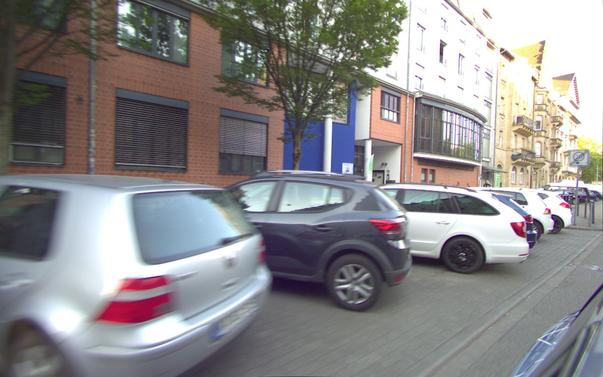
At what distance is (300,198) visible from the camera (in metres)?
4.15

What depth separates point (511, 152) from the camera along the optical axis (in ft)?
117

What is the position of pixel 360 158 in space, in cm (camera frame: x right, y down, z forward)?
(485, -198, 2418)

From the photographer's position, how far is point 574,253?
294 inches

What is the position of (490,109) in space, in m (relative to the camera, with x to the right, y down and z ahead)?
(20.22, -7.58, 32.62)

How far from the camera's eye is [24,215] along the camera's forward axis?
201 centimetres

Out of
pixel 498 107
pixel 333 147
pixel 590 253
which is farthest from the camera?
pixel 498 107

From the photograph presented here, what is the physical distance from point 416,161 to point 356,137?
5697 mm

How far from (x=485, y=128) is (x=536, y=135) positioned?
18.1 m

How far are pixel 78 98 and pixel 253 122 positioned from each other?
6.24 meters

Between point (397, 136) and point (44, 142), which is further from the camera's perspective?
point (397, 136)

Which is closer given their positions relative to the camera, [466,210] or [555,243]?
[466,210]

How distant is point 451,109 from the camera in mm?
23858

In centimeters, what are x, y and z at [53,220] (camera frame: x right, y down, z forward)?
(-150, 21, 192)

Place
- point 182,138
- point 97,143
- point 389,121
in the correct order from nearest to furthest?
1. point 97,143
2. point 182,138
3. point 389,121

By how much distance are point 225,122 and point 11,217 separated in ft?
35.9

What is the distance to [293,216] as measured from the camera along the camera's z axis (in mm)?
3838

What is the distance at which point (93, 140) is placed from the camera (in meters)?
9.46

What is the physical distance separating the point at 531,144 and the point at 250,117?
44680mm

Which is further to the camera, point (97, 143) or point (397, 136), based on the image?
point (397, 136)

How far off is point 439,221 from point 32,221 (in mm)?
5526

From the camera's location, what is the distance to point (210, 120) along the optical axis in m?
12.1

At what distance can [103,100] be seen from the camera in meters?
9.76
